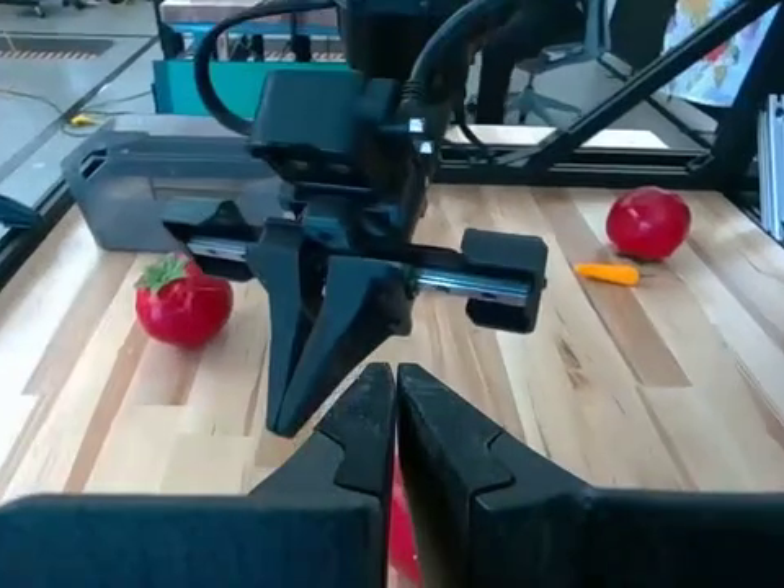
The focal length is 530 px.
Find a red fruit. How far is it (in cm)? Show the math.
Location: (185, 299)
Opposite edges: (141, 279), (220, 328)
Span in pixels = sqrt((220 - 141)^2 + (328 - 279)^2) = 93 px
Real span ≈ 6.4 cm
Depth = focal length * real span / span in pixels = 530 * 6.4 / 93 = 36.5 cm
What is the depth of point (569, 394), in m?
0.366
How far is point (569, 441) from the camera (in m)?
0.336
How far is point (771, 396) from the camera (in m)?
0.368
